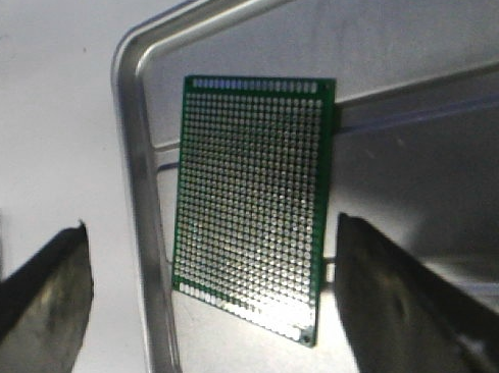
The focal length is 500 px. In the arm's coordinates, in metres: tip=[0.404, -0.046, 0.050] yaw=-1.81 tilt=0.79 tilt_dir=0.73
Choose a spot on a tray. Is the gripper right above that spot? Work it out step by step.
Tray: at (146, 227)
Going straight down, the gripper lands at: (308, 234)
Gap right in the picture ≈ -0.069 m
Gap up in the picture ≈ -0.004 m
Picture right, in the arm's axes = (cos(yaw), sin(yaw)) = (cos(-1.81), sin(-1.81)) = (-0.237, -0.972)
Picture up, in the arm's axes = (-sin(yaw), cos(yaw)) = (0.972, -0.237)
Move = gap right × picture right + gap up × picture up = -0.069 × (-0.237, -0.972) + (-0.004) × (0.972, -0.237) = (0.012, 0.068) m
Target = tip + move = (0.404, -0.046) + (0.012, 0.068) = (0.416, 0.022) m
Distance to move = √(0.012² + 0.068²) = 0.069 m
Lined up (within 0.02 m)? 0.069 ≥ 0.02, so no
